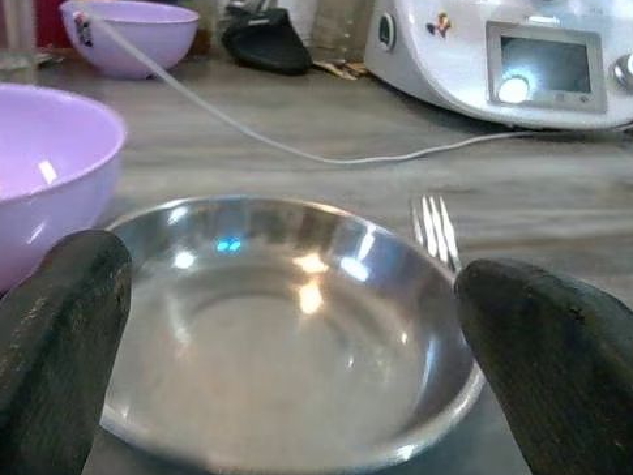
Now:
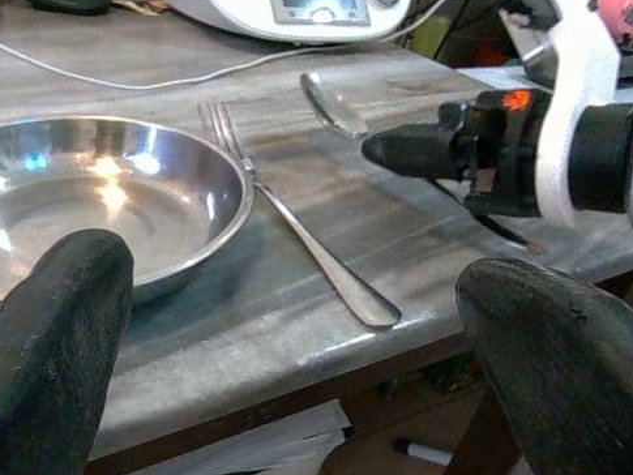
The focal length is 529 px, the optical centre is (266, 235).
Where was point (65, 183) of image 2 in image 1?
[256, 272]
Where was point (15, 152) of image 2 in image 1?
[210, 229]
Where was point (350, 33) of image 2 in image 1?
[579, 119]
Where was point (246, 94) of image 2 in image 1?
[453, 181]
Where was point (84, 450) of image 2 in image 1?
on the gripper
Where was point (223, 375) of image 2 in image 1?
out of view
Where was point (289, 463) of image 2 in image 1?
out of view
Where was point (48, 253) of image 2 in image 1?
on the gripper
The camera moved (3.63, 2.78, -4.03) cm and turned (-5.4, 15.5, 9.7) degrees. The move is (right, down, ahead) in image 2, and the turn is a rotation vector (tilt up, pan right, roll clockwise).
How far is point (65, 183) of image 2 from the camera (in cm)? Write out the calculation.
In image 1: (256, 272)
Lens distortion: small
With the camera's turn undone = (256, 272) rotated by (5.4, -15.5, -9.7) degrees = (112, 236)
Parallax in y = 236 − 183 = 53 px
Pixels from centre = 236 − 235 = 1 px
Depth = (focal length × move down − pixels from centre × move ahead) ÷ parallax = (529 × 2.78 − 1 × (-4.03)) ÷ 53 = (1470.62 − (-4.03)) ÷ 53 = 1474.65 ÷ 53 = 27.8 cm
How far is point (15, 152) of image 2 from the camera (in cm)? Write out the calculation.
In image 1: (210, 229)
Lens distortion: small
With the camera's turn undone = (210, 229) rotated by (5.4, -15.5, -9.7) degrees = (52, 200)
Parallax in y = 200 − 152 = 48 px
Pixels from centre = 200 − 235 = -35 px
Depth = (focal length × move down − pixels from centre × move ahead) ÷ parallax = (529 × 2.78 − (-35) × (-4.03)) ÷ 48 = (1470.62 − 141.05) ÷ 48 = 1329.57 ÷ 48 = 27.7 cm
